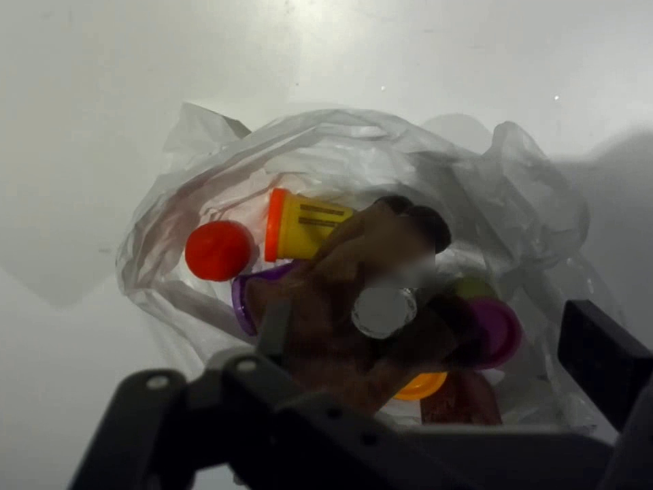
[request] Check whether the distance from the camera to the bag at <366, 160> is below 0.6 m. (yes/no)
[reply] Yes.
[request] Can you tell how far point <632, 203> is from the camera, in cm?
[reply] Roughly 33.2 cm.
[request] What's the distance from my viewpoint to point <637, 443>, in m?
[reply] Roughly 0.083 m.
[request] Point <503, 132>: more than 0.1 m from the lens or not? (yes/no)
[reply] Yes.
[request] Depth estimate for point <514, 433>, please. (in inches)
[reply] Roughly 3.8 in.
